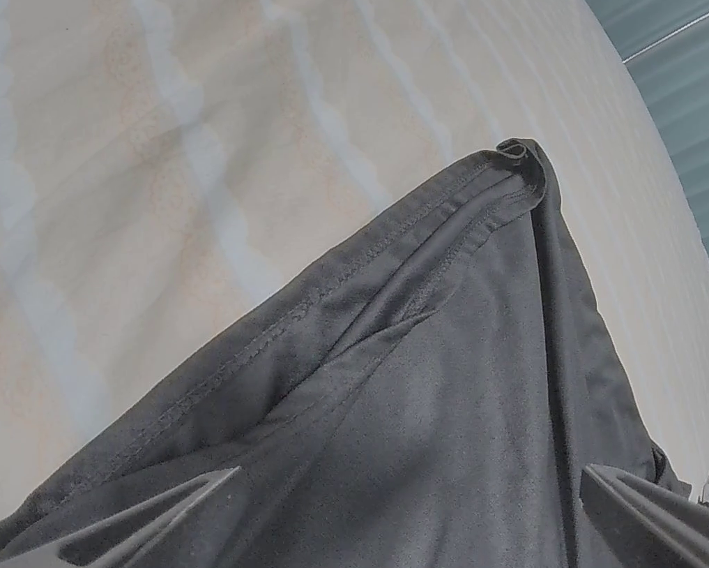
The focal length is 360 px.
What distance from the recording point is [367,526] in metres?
0.134

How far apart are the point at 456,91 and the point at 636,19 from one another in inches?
55.64

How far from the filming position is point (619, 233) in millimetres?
363

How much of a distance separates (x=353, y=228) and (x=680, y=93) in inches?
60.98

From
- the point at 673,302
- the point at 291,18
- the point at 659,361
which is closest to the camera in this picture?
the point at 291,18

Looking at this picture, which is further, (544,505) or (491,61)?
(491,61)

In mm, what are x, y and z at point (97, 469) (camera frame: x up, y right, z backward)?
(-57, -84, -97)

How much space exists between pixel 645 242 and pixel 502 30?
352 mm

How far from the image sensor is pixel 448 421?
0.168 m

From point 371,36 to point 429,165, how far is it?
0.099 m

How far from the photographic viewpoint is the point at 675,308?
0.447 meters

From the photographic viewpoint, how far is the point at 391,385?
15.8cm

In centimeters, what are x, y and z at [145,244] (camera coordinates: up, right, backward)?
(1.4, -7.6, -12.4)

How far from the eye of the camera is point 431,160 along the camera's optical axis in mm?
213

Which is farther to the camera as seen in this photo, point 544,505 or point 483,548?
point 544,505

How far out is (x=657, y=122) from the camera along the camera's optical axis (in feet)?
3.363

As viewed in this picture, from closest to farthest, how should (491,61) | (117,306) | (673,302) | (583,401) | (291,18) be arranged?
1. (117,306)
2. (291,18)
3. (583,401)
4. (491,61)
5. (673,302)

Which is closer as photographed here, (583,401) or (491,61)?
(583,401)

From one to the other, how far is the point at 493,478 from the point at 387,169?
0.179 meters

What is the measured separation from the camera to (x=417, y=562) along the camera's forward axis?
14.0cm

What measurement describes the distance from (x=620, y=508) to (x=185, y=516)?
0.313 feet

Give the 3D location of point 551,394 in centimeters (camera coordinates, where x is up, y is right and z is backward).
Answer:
(-7.3, 12.8, -21.0)

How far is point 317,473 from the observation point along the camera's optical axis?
131mm
